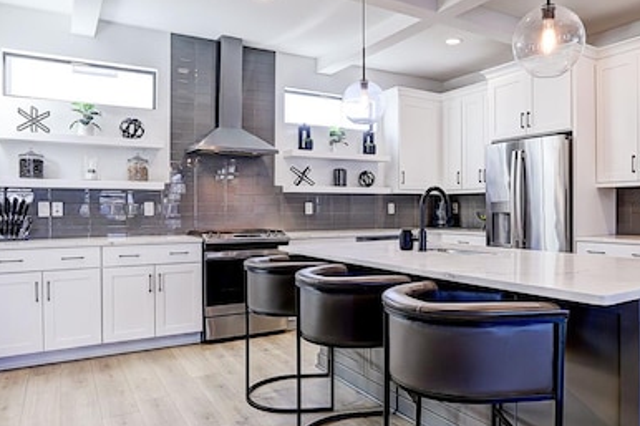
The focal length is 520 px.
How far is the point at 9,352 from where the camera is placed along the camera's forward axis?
12.8 feet

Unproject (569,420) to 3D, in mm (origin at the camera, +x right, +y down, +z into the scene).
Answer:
(917, 761, 1821)

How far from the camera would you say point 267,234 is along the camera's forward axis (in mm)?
4826

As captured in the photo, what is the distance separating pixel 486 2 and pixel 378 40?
1083mm

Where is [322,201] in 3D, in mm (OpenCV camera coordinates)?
(46, -129, 5780)

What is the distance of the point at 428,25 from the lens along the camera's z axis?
160 inches

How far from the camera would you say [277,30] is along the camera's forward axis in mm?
4822

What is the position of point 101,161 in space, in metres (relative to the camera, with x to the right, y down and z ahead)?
(-1.87, -0.45, 4.79)

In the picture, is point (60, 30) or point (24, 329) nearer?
point (24, 329)

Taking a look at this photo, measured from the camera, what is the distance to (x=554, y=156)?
424 cm

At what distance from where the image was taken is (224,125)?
199 inches

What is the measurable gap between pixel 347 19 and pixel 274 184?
1859mm

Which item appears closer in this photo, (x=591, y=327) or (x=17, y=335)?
(x=591, y=327)

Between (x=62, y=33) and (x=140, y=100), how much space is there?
2.55ft

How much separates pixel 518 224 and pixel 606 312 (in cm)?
298

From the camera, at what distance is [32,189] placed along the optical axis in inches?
179

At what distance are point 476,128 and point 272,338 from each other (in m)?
3.10

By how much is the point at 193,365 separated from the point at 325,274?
6.05 feet

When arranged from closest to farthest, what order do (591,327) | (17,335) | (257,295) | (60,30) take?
(591,327), (257,295), (17,335), (60,30)

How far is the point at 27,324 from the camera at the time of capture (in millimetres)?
3948

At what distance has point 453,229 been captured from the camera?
19.1 ft

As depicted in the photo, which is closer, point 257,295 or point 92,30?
point 257,295

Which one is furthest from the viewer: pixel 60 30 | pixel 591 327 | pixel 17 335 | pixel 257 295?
pixel 60 30
